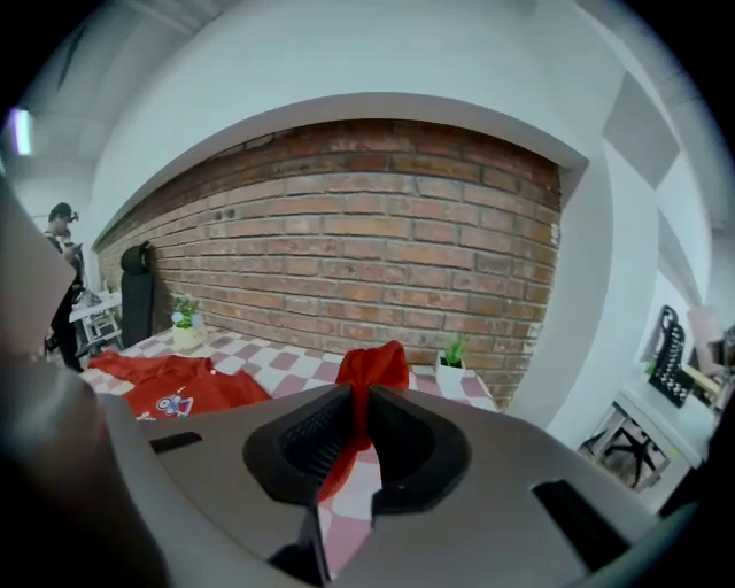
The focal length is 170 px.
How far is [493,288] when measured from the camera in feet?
1.39

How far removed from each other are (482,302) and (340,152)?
1.902ft

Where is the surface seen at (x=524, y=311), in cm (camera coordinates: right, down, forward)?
(49.3, 3.7, 41.9)

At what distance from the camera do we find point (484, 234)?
1.290ft

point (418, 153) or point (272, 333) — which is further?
point (272, 333)

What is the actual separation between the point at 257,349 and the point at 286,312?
6.27 inches

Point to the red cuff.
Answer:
[371, 369]

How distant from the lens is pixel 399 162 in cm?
37.9

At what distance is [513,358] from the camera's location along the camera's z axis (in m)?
0.46

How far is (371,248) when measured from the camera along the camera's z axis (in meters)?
0.45

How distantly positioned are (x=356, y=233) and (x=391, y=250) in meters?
0.10

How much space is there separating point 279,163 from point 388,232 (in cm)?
39.9

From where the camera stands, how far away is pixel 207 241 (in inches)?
20.27

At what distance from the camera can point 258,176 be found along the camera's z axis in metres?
0.43

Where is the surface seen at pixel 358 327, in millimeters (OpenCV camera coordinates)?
(-14, 83, 507)

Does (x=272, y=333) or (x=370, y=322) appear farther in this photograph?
(x=272, y=333)

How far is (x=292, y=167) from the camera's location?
0.41 m

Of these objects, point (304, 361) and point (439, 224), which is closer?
point (439, 224)
